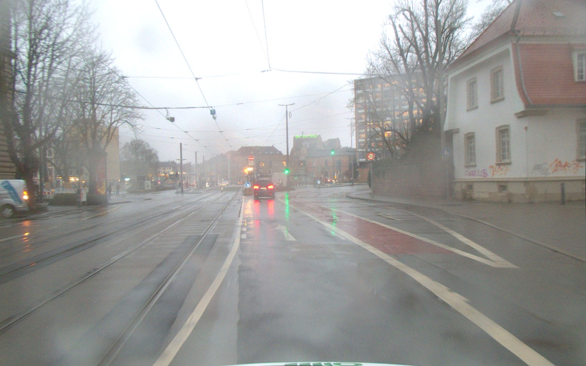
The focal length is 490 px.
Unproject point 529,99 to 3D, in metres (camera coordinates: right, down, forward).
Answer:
(11.07, -3.67, 23.53)

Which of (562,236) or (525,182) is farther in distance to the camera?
(525,182)

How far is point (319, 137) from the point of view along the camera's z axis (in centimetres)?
4138

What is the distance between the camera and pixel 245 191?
55.1 metres

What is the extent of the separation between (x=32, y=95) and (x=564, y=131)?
2763 centimetres

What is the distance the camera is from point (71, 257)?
10.3m

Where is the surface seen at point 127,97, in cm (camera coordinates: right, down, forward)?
(-1427, -656, 4126)

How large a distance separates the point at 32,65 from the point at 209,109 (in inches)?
399

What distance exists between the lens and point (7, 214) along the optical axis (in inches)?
997

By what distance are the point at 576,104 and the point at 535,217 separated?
9.17 meters

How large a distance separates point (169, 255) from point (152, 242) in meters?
2.31

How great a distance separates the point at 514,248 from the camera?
37.4 ft

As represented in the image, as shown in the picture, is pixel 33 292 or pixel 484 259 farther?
pixel 484 259

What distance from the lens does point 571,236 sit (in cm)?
1273

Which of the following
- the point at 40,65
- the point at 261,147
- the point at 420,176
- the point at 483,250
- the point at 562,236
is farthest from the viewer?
the point at 261,147

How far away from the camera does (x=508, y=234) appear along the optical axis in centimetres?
1413

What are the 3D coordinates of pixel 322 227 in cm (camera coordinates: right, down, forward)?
(79, 144, 1581)

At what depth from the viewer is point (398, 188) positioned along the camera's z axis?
41.7m

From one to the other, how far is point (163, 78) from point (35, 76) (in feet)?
23.3

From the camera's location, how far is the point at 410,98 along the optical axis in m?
44.8

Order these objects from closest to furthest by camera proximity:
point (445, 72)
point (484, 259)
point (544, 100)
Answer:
point (484, 259)
point (544, 100)
point (445, 72)

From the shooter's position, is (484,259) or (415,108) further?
(415,108)

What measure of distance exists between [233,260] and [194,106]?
23173mm
